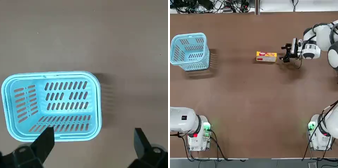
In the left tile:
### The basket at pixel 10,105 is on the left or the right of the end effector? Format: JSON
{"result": "left"}

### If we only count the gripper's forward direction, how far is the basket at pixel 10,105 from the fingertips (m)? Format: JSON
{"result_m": 0.293}

